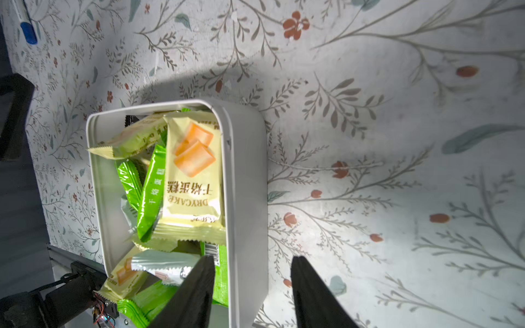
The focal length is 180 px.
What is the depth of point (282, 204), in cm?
16.2
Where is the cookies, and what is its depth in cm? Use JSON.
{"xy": [193, 170], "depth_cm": 12.5}
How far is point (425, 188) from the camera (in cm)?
11.4
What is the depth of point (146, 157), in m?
0.177
